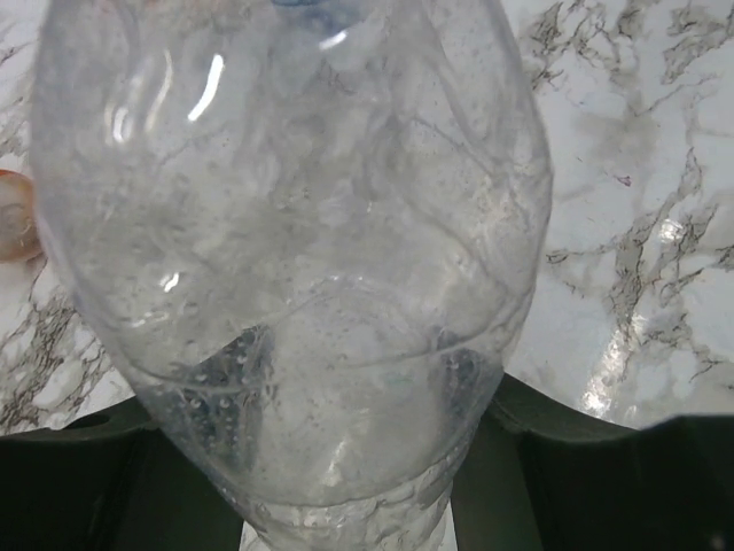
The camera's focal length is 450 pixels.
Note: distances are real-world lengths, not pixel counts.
Operator: how far apart point column 126, row 107 and point column 40, row 364
Robot: 21.6 cm
Operator: how far apart point column 181, row 52 and point column 484, row 529
Robot: 42.3 cm
Operator: how far apart point column 325, row 114 and point column 484, row 47
Robot: 13.3 cm
